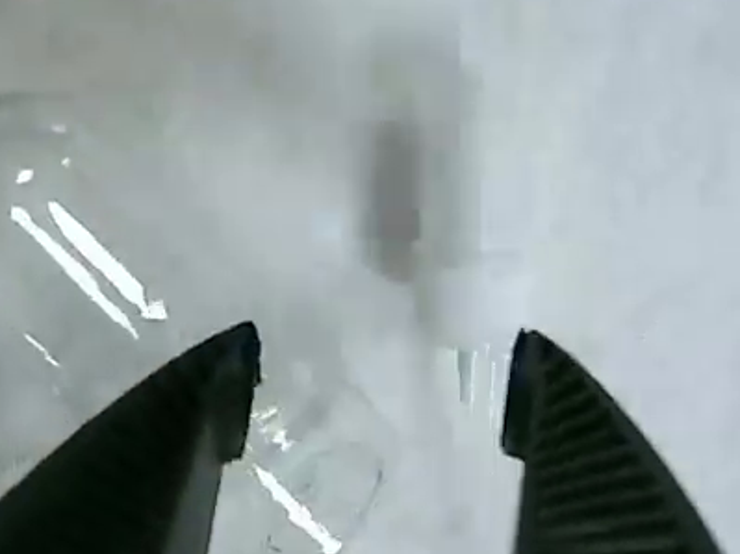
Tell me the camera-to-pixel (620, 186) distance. 0.18 m.
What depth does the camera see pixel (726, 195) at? 0.18 m.
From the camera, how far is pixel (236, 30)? 0.16 m.
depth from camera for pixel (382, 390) 0.19 m.
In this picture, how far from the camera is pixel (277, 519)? 0.19 m.
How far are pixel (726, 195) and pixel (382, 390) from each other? 0.08 m.
